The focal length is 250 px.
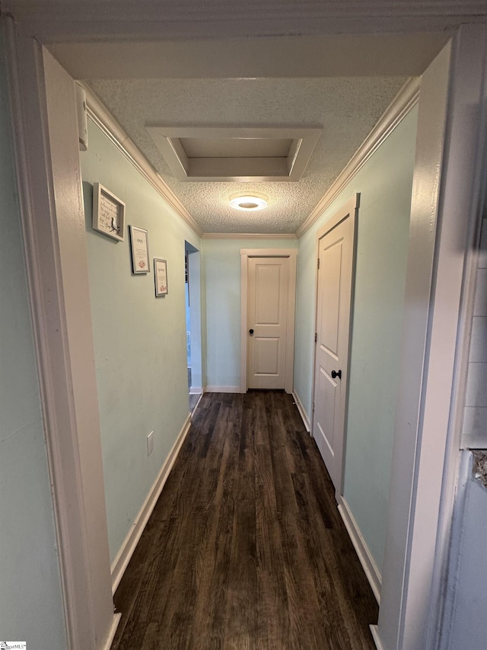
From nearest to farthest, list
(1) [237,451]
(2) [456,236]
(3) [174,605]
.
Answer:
(2) [456,236], (3) [174,605], (1) [237,451]

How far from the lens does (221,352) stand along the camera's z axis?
11.7 ft

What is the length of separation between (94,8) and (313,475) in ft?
8.39

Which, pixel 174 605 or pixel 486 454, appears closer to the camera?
pixel 486 454

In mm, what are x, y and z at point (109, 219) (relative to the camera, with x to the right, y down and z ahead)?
(-618, -489, 1137)

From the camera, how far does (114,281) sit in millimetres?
1206

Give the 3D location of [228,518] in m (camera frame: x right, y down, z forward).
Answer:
(-0.09, 1.22, 1.56)

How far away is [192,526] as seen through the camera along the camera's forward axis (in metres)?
1.50

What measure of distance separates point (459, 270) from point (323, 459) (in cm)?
191

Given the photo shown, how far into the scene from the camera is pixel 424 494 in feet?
2.54

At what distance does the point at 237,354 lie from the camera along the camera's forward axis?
3.56 meters

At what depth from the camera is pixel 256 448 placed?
229 cm

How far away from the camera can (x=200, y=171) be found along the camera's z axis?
161 cm

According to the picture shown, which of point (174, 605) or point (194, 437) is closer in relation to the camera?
point (174, 605)

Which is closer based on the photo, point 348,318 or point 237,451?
point 348,318

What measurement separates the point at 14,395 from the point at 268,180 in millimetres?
1696

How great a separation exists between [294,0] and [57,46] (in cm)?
63

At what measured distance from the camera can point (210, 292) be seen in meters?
3.45

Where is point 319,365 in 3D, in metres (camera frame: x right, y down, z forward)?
(0.69, 0.37, 2.23)

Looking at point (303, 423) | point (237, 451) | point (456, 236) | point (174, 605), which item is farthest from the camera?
point (303, 423)

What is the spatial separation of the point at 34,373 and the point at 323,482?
197 centimetres

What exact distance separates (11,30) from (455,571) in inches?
79.3

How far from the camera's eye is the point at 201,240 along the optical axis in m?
3.33
